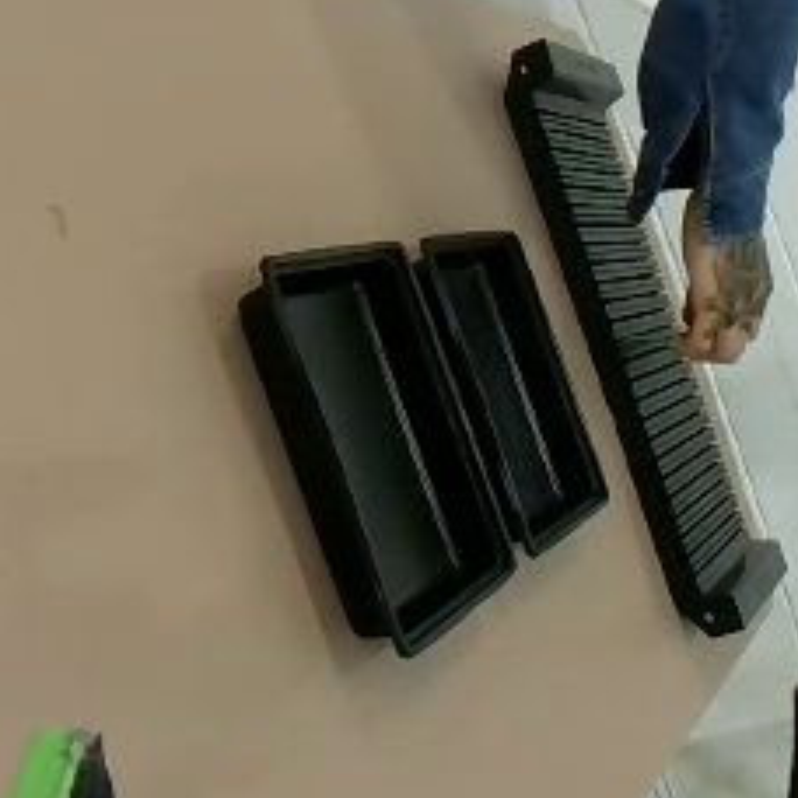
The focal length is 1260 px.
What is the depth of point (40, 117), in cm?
48.6
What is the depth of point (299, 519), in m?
0.560
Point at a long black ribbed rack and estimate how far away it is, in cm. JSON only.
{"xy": [722, 572], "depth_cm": 99.4}
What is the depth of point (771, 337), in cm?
211.9
